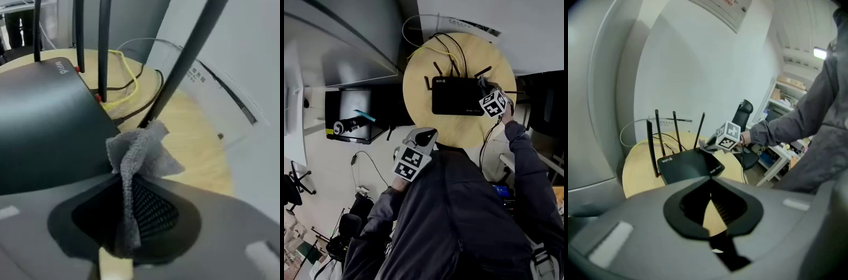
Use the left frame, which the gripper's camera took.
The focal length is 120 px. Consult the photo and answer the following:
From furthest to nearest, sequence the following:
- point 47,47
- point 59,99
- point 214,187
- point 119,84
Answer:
point 47,47
point 119,84
point 214,187
point 59,99

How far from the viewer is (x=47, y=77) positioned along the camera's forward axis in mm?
136

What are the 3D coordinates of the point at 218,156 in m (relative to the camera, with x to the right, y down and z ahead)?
(0.168, 0.039, 0.247)

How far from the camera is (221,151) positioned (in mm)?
257

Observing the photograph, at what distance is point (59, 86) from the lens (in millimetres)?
137

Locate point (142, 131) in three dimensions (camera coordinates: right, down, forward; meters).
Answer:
(0.002, -0.007, 0.114)

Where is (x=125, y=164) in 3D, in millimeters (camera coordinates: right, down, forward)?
(-13, 22, 108)

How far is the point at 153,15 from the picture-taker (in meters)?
0.373

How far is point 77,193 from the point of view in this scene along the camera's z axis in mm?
72

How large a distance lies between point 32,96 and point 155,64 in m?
0.415

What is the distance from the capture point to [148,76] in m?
0.294

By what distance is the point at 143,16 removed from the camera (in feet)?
1.157

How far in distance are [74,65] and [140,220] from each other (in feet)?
1.048

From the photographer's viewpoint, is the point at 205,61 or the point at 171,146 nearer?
the point at 171,146

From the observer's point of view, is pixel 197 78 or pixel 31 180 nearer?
pixel 31 180

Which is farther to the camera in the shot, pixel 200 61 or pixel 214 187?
pixel 200 61

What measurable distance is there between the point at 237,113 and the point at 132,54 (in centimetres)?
53.8

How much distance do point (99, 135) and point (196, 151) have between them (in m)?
0.189

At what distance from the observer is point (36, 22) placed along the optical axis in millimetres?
91

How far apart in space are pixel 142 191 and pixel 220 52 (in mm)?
336

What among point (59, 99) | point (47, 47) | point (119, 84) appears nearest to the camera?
point (59, 99)

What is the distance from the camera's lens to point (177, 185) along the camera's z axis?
0.091 metres

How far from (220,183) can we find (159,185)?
0.643 ft
